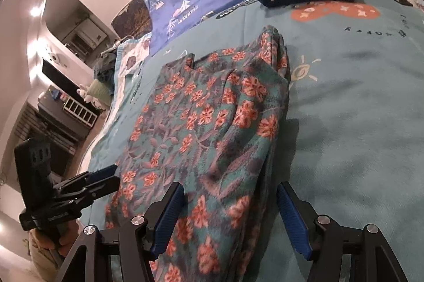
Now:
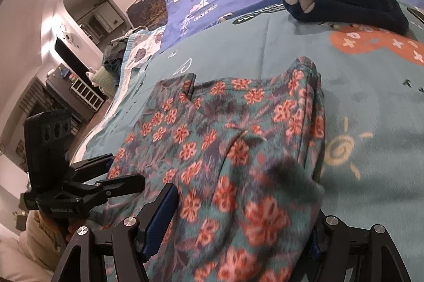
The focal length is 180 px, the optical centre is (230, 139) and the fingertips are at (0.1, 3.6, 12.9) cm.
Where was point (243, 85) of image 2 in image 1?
[230, 52]
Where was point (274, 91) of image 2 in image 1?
[251, 50]
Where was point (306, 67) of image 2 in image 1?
[270, 30]
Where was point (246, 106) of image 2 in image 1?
[234, 63]
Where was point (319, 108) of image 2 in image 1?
[283, 53]
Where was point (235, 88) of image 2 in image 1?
[225, 54]
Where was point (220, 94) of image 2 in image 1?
[215, 60]
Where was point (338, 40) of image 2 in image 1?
[297, 15]
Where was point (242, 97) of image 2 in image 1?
[231, 58]
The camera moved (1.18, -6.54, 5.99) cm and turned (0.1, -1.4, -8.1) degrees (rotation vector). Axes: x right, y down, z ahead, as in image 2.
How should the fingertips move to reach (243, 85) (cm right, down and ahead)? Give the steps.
Match in image 1: (230, 52)
Lens distortion: too large to triangulate
Depth ≈ 15.5 cm
Right of the camera ≈ 1.1 cm
Down from the camera ≈ -4.8 cm
Offset = (right, down, depth) - fingertips = (1.1, -4.8, 15.5) - (0.1, 3.6, 12.9) = (1.0, -8.4, 2.6) cm
Between the fingers? no
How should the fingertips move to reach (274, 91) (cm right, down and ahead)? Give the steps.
Match in image 1: (251, 50)
Lens distortion: too large to triangulate
Depth ≈ 13.3 cm
Right of the camera ≈ 3.4 cm
Down from the camera ≈ -3.8 cm
Offset = (right, down, depth) - fingertips = (3.4, -3.8, 13.3) - (0.1, 3.6, 12.9) = (3.3, -7.4, 0.4) cm
Between the fingers? no
